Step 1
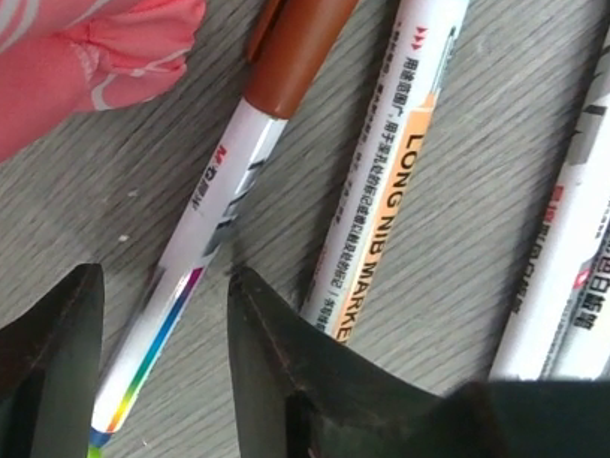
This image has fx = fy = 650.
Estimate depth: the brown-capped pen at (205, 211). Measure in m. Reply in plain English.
Close to 0.132 meters.
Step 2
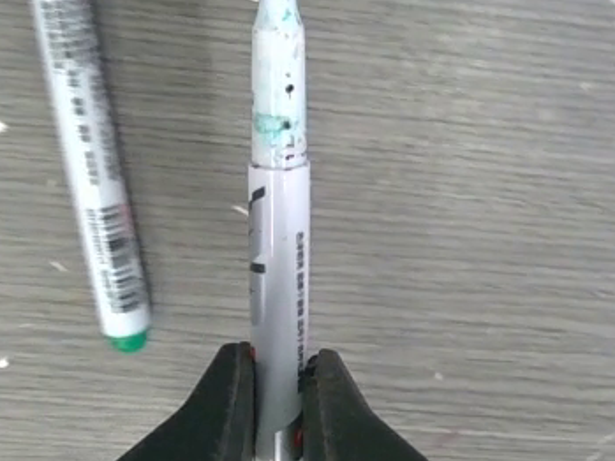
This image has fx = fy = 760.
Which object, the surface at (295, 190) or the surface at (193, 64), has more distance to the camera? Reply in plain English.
The more distant is the surface at (193, 64).
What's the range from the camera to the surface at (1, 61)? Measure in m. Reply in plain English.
Its depth is about 0.166 meters.
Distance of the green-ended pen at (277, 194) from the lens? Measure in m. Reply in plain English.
The green-ended pen at (277, 194) sits about 0.124 meters away.
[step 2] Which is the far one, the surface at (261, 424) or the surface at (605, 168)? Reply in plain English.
Probably the surface at (605, 168).
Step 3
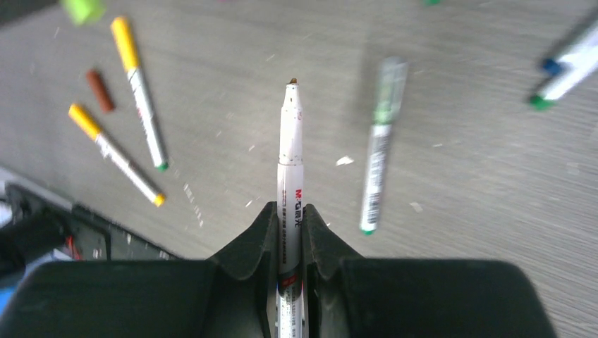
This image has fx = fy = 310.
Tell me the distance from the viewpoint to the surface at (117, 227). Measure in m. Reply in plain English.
That's 0.398 meters.
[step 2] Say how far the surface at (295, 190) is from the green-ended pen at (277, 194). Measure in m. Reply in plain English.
Looks like 0.003 meters.
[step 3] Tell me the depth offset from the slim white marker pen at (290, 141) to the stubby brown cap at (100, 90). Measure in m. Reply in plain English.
Roughly 0.181 meters farther from the camera.
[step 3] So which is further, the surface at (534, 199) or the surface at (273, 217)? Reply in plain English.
the surface at (534, 199)
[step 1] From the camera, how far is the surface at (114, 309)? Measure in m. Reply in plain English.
It's roughly 0.155 meters from the lens.
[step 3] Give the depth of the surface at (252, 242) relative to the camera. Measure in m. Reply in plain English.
Depth: 0.093 meters.
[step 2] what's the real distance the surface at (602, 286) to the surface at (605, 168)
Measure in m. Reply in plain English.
That's roughly 0.033 meters.
